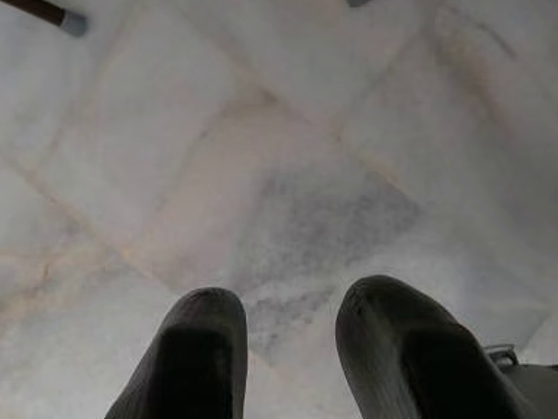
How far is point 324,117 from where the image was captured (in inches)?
27.81

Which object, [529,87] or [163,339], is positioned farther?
[529,87]

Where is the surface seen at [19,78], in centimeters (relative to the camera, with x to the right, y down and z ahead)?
(-31.4, -15.8, 72.2)

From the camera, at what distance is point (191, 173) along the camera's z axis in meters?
0.700

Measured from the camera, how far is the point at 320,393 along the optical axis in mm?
663

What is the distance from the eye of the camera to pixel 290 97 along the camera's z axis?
71.0 cm

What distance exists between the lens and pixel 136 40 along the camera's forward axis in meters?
0.724

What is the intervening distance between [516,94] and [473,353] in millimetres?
697

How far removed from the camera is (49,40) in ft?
2.385

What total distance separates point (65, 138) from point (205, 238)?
20.8 cm

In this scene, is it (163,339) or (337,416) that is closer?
(163,339)

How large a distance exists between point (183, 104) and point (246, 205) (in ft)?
0.466

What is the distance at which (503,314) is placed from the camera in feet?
2.201

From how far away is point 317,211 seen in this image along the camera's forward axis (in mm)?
691

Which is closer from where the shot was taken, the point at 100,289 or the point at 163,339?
the point at 163,339

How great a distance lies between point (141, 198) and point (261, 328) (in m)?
0.207

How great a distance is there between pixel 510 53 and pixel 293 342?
41.5cm

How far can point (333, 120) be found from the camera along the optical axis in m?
0.706

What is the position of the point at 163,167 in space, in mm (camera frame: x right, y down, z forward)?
(-136, -48, 702)

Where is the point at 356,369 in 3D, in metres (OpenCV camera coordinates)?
(0.012, 0.024, 0.089)

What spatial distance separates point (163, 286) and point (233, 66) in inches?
10.67
